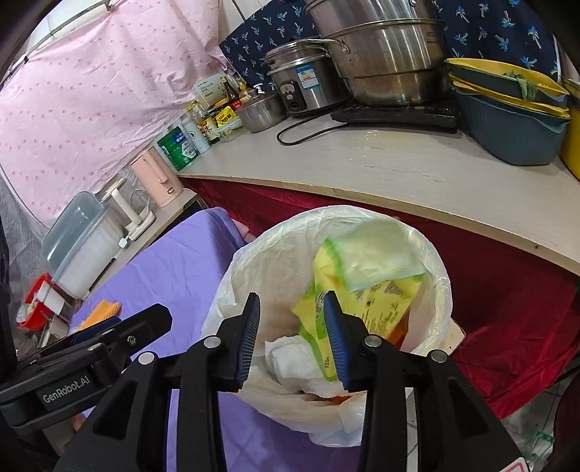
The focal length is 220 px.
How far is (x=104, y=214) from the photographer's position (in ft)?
2.051

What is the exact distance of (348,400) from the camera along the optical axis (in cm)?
14.3

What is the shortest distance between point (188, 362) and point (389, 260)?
0.177m

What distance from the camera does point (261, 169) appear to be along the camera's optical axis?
1.531ft

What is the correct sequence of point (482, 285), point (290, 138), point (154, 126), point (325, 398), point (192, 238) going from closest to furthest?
point (325, 398), point (482, 285), point (192, 238), point (290, 138), point (154, 126)

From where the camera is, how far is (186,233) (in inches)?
19.36

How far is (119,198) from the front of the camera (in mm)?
625

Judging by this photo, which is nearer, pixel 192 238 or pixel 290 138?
pixel 192 238

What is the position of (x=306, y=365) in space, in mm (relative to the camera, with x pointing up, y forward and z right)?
(-134, 223, 16)

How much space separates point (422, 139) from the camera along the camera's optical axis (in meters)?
0.314

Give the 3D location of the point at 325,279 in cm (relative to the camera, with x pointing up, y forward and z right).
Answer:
(-3.0, 19.0, 2.9)

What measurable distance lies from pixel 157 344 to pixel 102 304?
0.826 ft

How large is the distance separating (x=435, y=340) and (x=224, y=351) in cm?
15.4

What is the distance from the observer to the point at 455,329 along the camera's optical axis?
1.063 feet

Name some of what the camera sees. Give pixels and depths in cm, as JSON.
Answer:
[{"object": "white plastic bag", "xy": [440, 291], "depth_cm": 16.2}, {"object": "yellow-green snack bag", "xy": [356, 279], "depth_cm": 18.4}]

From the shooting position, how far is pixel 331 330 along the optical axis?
0.097m

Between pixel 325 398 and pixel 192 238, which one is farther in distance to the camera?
pixel 192 238

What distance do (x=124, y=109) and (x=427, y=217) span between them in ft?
3.820
